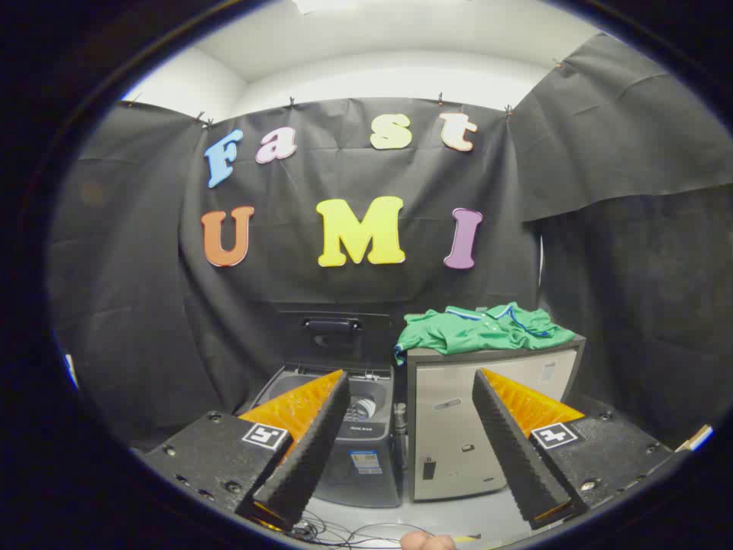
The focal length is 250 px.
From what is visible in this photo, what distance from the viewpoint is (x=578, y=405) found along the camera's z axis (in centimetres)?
56.4

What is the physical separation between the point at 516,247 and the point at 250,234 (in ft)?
4.08

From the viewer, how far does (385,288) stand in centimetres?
103.5

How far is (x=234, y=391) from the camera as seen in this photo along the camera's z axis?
1114 millimetres

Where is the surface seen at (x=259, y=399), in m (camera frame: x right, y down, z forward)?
(-0.316, 0.381, 0.547)

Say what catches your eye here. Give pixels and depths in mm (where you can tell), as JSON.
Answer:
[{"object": "pale cabinet", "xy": [453, 419], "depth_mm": 414}, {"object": "black cloth wall", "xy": [149, 305]}, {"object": "light floor", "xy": [469, 516]}, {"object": "washing machine", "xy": [347, 428], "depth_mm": 476}, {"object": "clothes", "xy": [481, 328], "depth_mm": 461}]

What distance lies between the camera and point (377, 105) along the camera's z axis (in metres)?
0.99

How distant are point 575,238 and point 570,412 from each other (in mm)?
954

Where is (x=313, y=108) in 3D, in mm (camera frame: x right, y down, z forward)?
(-355, -1027, 1016)

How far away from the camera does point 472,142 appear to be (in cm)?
96.8

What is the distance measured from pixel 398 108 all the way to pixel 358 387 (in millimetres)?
1423

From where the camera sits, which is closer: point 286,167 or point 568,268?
point 568,268

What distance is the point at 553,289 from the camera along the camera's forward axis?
0.84 metres

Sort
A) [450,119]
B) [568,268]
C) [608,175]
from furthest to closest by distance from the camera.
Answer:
[450,119] → [568,268] → [608,175]

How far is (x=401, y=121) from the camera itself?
0.99 m

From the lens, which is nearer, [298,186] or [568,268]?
[568,268]

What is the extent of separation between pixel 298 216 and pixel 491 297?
95.5cm

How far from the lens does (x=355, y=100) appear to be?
1.00 m
